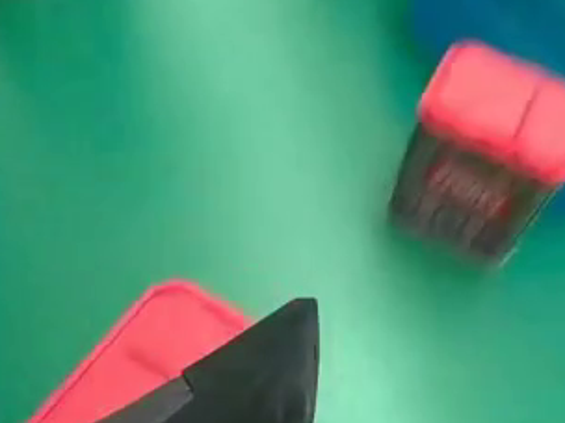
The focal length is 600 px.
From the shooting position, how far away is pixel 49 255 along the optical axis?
27.7 cm

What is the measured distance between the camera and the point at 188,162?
0.30m

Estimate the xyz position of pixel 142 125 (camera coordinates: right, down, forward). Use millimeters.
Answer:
(-66, -42, 313)

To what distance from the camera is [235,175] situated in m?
0.30

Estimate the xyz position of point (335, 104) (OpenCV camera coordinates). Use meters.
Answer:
(0.029, -0.057, 0.323)

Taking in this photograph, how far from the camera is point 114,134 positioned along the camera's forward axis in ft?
1.02

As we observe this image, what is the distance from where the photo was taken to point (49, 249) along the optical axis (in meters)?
0.28

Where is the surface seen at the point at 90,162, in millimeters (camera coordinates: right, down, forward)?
(-86, -23, 302)

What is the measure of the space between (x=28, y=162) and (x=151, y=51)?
8.6 cm

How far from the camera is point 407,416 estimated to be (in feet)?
0.79

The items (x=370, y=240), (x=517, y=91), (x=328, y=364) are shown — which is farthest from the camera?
(x=370, y=240)

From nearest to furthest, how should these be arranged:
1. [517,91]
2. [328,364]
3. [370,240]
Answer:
[517,91], [328,364], [370,240]

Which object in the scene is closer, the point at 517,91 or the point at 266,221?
the point at 517,91

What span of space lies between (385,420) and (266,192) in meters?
0.12

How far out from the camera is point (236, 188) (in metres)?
0.29

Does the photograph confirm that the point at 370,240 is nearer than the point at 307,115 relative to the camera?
Yes

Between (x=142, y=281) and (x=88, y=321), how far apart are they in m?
0.03

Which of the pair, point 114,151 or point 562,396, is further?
point 114,151

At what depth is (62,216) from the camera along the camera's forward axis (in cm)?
28.6

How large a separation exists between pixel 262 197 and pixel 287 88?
0.229 ft

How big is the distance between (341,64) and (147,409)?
29.2 cm

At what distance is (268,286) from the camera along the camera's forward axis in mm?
270

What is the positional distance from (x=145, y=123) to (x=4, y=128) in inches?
2.44
